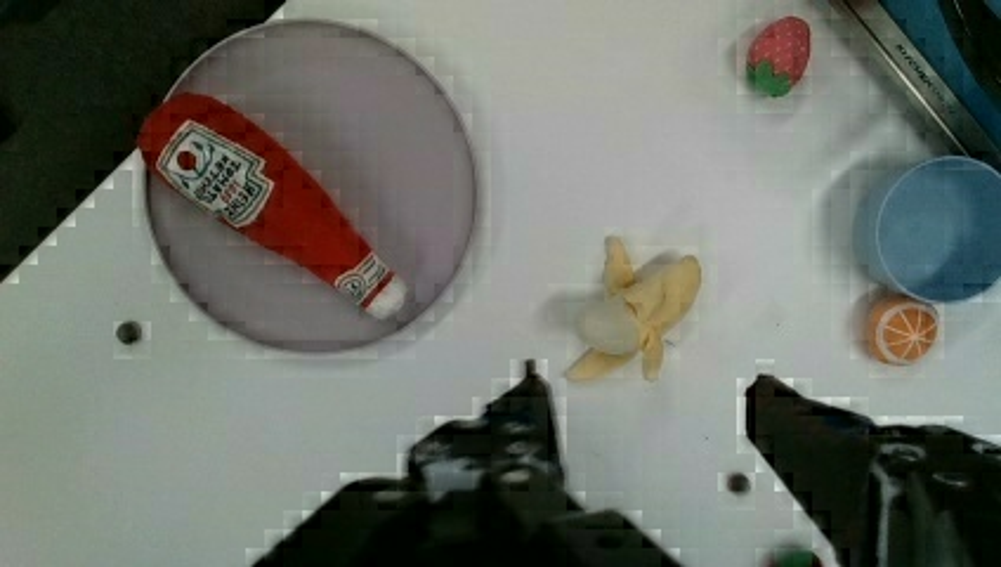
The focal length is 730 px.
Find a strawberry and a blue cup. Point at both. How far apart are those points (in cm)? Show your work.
Strawberry: at (780, 55), depth ≈ 53.1 cm
Blue cup: at (933, 232), depth ≈ 56.2 cm
Offset across the image ≈ 18.1 cm
Depth offset = 56.2 − 53.1 = 3.1 cm
Straight-line distance = √(offset across the image² + depth offset²) = √(18.1² + 3.1²) = 18.4 cm
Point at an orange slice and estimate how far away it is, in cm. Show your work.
Pixel: (903, 327)
Opposite edges: (888, 361), (912, 300)
Apparent size = √((912 − 888)² + (361 − 300)²) = 66 px
Actual size ≈ 5.0 cm
Distance = focal length × actual size ÷ apparent size = 730 × 5.0 ÷ 66 = 55.3 cm
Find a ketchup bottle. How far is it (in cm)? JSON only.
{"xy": [272, 201], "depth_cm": 50.2}
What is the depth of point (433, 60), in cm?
56.5
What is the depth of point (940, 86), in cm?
54.3
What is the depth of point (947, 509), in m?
0.110
